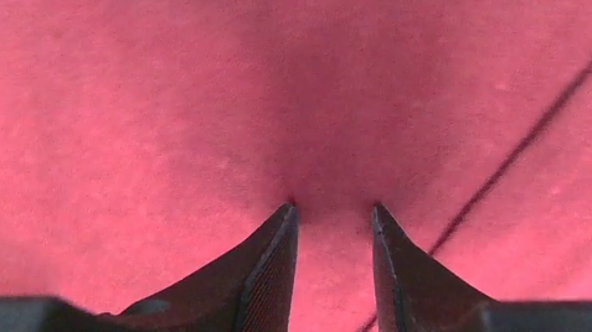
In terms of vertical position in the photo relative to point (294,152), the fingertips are further down.
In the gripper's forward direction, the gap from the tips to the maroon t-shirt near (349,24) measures 1.3 cm.
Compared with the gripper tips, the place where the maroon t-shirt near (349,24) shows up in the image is higher.
